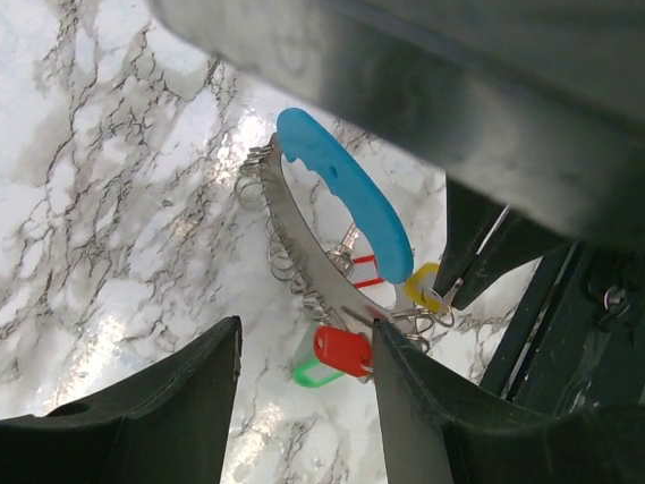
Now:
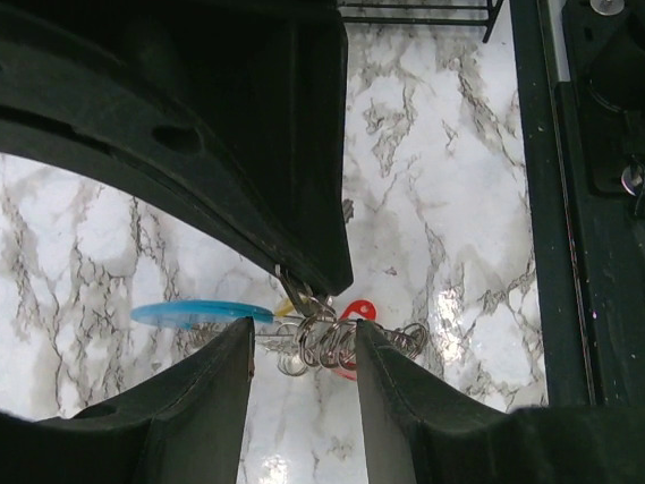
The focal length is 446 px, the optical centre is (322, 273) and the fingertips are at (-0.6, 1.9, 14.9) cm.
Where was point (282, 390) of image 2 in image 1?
[269, 295]
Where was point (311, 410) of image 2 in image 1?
[284, 325]
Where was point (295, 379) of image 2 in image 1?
[284, 287]
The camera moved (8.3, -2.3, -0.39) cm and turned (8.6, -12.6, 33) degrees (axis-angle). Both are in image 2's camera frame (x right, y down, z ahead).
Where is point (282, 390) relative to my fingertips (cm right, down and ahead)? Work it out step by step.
In image 1: (269, 295)
Lens distortion: small
Without the rotation = (269, 295) rotated by (-8.6, 12.6, -33) degrees = (402, 358)
Parallax in x = 402 - 282 = 120 px
Pixels from centre = 402 - 322 = 80 px
Depth = (focal length * move right - pixels from centre * move ahead) / parallax = (446 * 8.3 - 80 * (-0.39)) / 120 = (3701.8 - (-31.2)) / 120 = 3733 / 120 = 31.1 cm
Right of the camera = (x - centre x) * depth / focal length = (282 - 322) * 31.1 / 446 = -2.8 cm
Down from the camera = (y - centre y) * depth / focal length = (390 - 273) * 31.1 / 446 = 8.2 cm
From the fingertips = (right, down, depth) - fingertips = (-2.8, 8.2, 31.1) - (-0.6, 1.9, 14.9) = (-2.2, 6.3, 16.2) cm
If I closed now, would that point be between the fingertips? no
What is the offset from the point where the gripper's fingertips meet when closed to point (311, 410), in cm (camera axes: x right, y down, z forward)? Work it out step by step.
In image 1: (284, 325)
Lens distortion: small
Without the rotation = (284, 325) rotated by (-8.6, 12.6, -33) degrees = (433, 377)
Parallax in x = 433 - 311 = 122 px
Pixels from centre = 433 - 322 = 111 px
Depth = (focal length * move right - pixels from centre * move ahead) / parallax = (446 * 8.3 - 111 * (-0.39)) / 122 = (3701.8 - (-43.29)) / 122 = 3745.09 / 122 = 30.7 cm
Right of the camera = (x - centre x) * depth / focal length = (311 - 322) * 30.7 / 446 = -0.8 cm
Down from the camera = (y - centre y) * depth / focal length = (410 - 273) * 30.7 / 446 = 9.4 cm
From the fingertips = (right, down, depth) - fingertips = (-0.8, 9.4, 30.7) - (-0.6, 1.9, 14.9) = (-0.2, 7.5, 15.8) cm
If I closed now, would that point be between the fingertips? no
